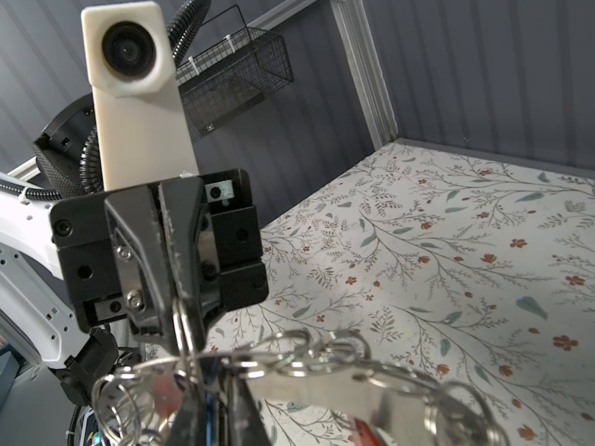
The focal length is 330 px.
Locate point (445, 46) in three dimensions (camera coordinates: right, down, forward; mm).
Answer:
(258, -304, 665)

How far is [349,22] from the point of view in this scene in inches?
30.60

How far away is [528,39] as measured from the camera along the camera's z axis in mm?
557

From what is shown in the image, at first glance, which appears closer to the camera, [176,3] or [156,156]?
[156,156]

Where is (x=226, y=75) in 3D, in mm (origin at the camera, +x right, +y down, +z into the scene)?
(-155, -302, 681)

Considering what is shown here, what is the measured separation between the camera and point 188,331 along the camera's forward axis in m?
0.08

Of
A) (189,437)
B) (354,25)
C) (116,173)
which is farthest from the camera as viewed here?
(354,25)

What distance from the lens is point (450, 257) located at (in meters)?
0.53

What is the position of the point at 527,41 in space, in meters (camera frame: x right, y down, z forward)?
(0.322, -0.250, 0.561)

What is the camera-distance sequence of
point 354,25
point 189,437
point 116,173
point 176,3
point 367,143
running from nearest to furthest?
point 189,437
point 116,173
point 176,3
point 354,25
point 367,143

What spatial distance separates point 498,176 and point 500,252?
173 millimetres

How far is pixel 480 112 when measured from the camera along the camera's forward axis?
0.69m

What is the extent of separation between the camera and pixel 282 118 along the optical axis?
79.6cm

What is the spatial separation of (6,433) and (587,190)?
1.03 meters

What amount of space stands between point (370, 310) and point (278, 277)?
18.3cm

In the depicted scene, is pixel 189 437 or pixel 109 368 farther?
pixel 109 368

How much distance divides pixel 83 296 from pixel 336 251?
20.13 inches

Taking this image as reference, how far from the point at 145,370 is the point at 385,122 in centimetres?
89.5

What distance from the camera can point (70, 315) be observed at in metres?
0.41

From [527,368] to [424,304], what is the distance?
4.56 inches

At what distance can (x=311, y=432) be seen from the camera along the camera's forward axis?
1.300 feet

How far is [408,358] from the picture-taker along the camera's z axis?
17.03 inches

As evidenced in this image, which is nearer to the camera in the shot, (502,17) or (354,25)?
(502,17)
